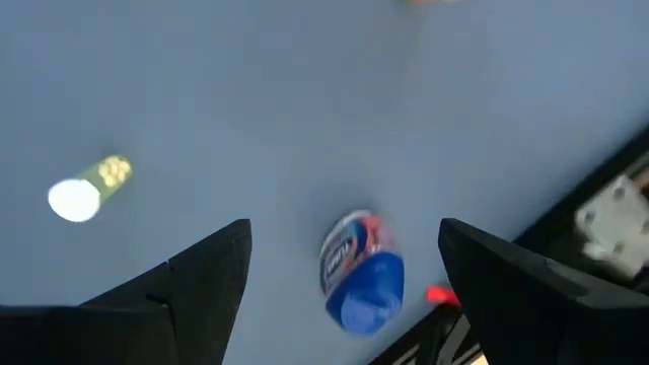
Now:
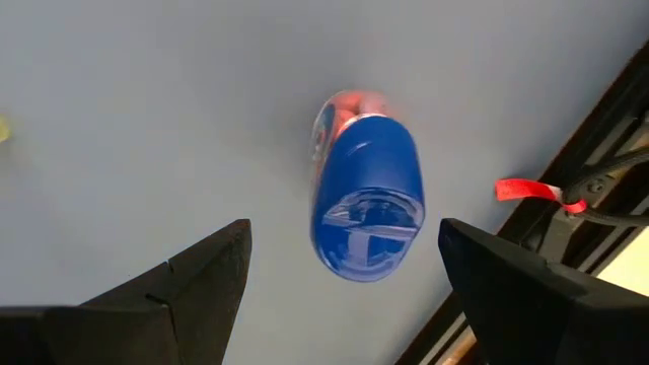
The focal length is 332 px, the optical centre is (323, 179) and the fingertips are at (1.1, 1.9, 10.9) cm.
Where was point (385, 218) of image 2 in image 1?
[379, 301]
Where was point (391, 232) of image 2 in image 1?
[380, 311]
